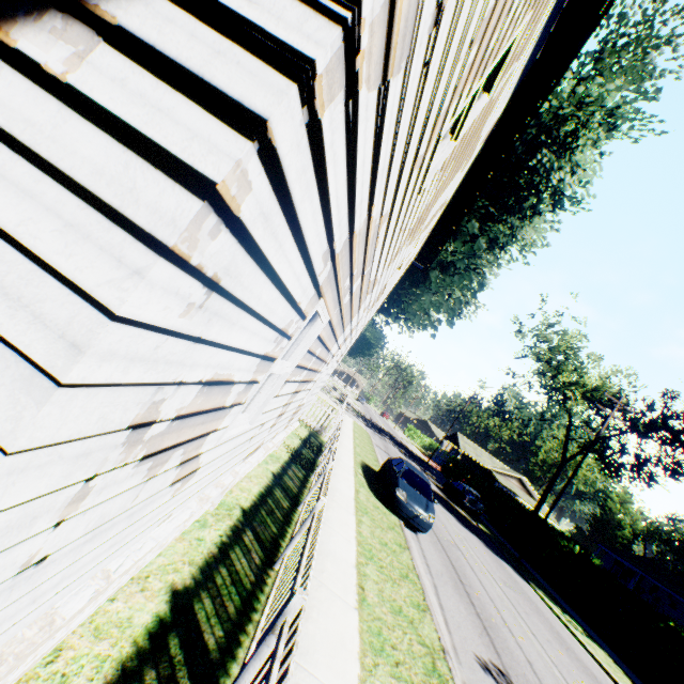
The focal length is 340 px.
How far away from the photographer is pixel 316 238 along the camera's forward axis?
2.02 m

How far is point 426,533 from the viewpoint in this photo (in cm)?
1333

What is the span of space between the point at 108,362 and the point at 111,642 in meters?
3.53

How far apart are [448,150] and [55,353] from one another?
4608mm

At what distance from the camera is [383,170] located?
233 centimetres

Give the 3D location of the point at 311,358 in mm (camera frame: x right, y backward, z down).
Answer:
(-437, -4910, 238)

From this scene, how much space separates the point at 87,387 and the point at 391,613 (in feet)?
23.9

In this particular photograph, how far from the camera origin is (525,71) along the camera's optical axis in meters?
6.12

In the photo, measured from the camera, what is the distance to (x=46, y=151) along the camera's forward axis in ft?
3.36

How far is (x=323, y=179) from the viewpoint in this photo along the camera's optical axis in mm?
1591

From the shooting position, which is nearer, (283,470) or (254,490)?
(254,490)

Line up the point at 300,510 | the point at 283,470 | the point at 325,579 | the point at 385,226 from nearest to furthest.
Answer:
the point at 385,226 → the point at 325,579 → the point at 300,510 → the point at 283,470

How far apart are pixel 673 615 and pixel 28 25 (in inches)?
2018

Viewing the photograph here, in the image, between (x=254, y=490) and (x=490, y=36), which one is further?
(x=254, y=490)

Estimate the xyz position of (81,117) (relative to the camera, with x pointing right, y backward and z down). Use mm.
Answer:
(-788, -1035, -681)

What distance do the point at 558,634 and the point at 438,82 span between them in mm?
17678

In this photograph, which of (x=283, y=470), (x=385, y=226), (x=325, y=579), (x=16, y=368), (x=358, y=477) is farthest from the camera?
(x=358, y=477)

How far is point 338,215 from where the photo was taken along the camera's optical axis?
6.86 feet

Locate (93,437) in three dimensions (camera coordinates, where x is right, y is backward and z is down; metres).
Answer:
(-0.90, -1.24, 0.35)

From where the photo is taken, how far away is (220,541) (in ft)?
17.0

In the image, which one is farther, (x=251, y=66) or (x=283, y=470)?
(x=283, y=470)

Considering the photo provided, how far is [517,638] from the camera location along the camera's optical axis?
9.48m

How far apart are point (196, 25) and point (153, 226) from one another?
0.66 meters
